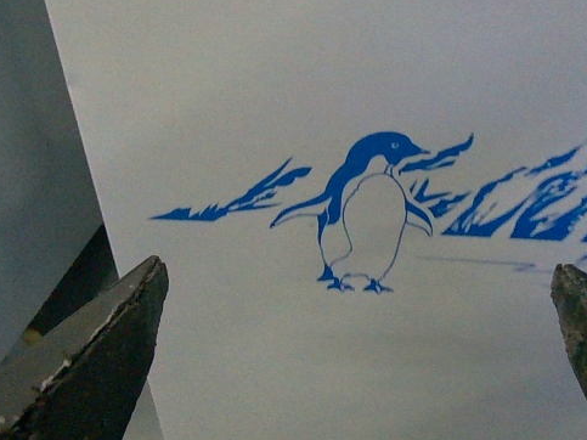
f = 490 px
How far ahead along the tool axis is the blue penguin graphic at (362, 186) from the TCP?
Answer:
Approx. 0.16 m.
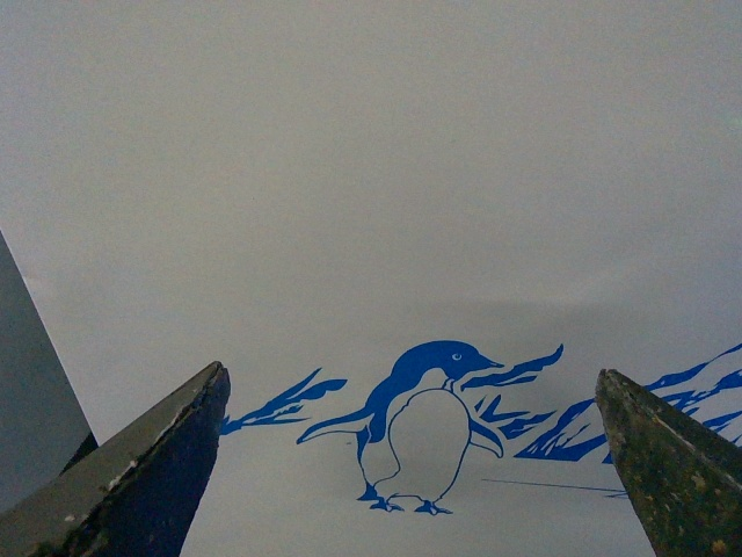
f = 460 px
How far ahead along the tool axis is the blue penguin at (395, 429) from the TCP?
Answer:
Approx. 0.09 m.
